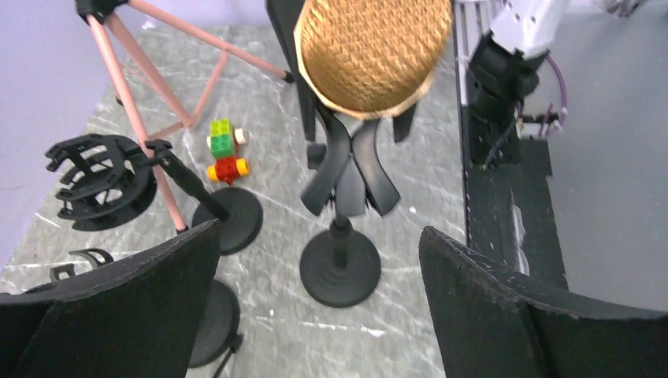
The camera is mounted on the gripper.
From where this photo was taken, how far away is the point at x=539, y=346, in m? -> Approx. 0.063 meters
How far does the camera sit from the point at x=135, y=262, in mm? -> Approx. 95 millimeters
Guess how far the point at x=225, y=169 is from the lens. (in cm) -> Approx. 53.9 centimeters
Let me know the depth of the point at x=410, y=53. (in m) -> Approx. 0.089 meters
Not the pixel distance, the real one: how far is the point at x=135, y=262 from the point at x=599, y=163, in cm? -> Approx. 60.5 centimeters
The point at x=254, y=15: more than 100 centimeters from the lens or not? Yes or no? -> No
